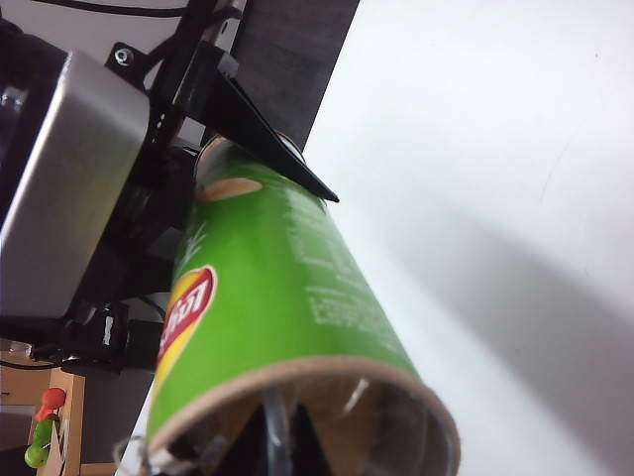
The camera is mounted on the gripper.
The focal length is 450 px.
Camera distance of the surface at (14, 167)?
1. 6.0 cm
2. 12.1 cm
-> 2
If you measured from the camera, how much farther would the surface at (259, 56) be than the surface at (285, 219)?
1. 242.9 cm
2. 485.5 cm
-> 1
distance from camera to the surface at (341, 229)?
1. 46.1 cm
2. 32.4 cm
3. 92.9 cm
4. 65.4 cm
-> 1
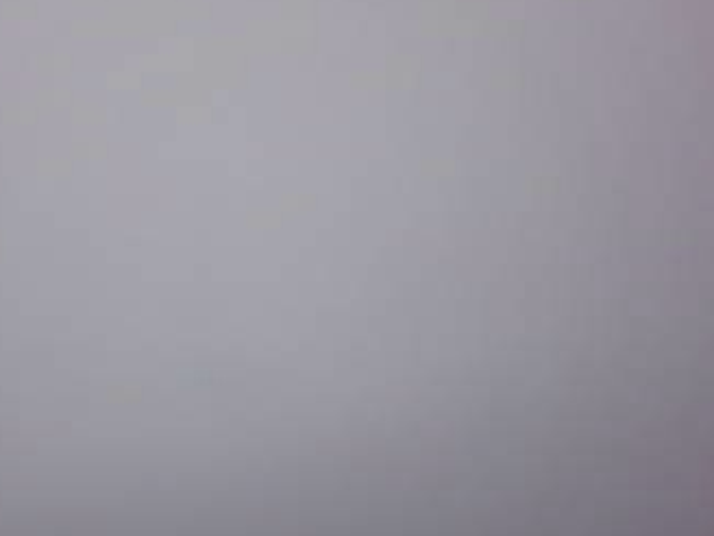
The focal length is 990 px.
Camera distance of the surface at (109, 35)?
1. 48.6 cm
2. 69.9 cm
-> 2
distance from camera to the surface at (27, 317)?
1. 76.3 cm
2. 34.9 cm
-> 1
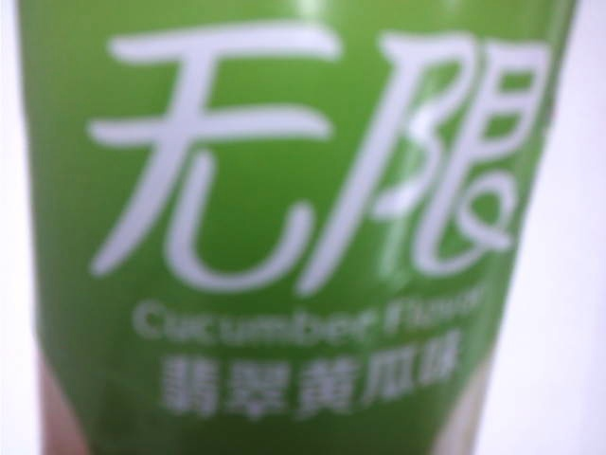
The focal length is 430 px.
Camera distance of the surface at (557, 217)?
1. 24.7 cm
2. 99.8 cm
3. 49.7 cm
4. 12.3 cm
-> 1
distance from camera to the surface at (525, 290)?
1. 24.5 cm
2. 11.2 cm
-> 1
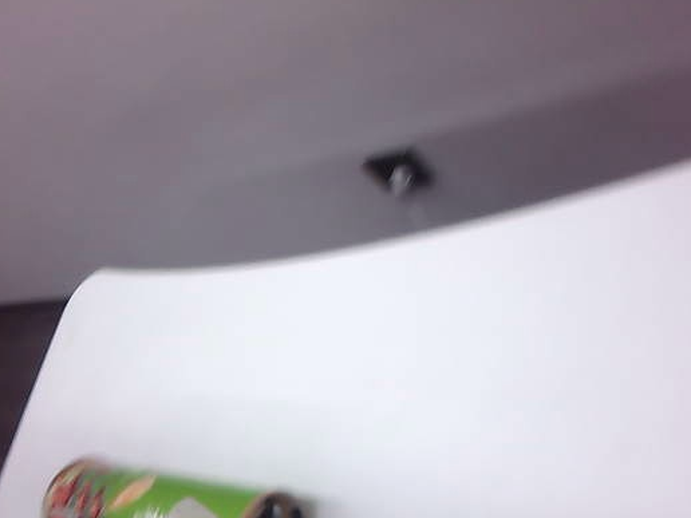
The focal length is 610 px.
Camera distance of the surface at (156, 449)?
1. 100.8 cm
2. 51.4 cm
-> 2
distance from camera to the surface at (359, 434)?
1. 40.3 cm
2. 9.3 cm
3. 19.3 cm
-> 1
